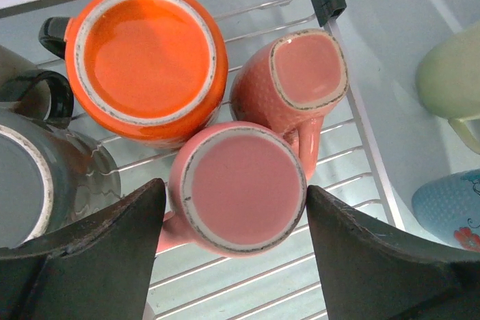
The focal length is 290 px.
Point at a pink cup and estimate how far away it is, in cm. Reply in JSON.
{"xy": [236, 184], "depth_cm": 13.0}
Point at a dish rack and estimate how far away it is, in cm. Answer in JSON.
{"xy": [206, 286], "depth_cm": 27.2}
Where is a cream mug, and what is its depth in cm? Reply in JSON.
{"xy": [472, 68], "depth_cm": 23.9}
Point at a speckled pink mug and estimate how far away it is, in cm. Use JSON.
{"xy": [290, 82], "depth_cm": 15.4}
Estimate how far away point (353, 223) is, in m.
0.09
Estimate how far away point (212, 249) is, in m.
0.13
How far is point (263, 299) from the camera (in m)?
0.28
